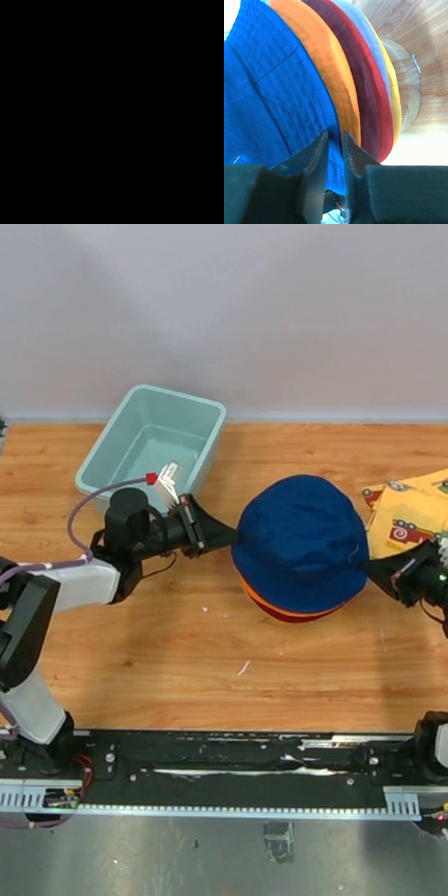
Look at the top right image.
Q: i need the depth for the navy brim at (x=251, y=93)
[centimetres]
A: I'd say 15.7 cm.
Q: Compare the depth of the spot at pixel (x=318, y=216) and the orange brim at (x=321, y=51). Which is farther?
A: The farther one is the orange brim at (x=321, y=51).
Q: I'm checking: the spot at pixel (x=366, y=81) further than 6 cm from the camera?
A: Yes.
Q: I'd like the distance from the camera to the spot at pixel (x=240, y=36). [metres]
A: 0.161 m, roughly.
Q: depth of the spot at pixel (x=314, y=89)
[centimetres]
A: I'd say 14.0 cm.
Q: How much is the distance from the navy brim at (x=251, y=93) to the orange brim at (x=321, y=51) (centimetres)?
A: I'd say 7.1 cm.
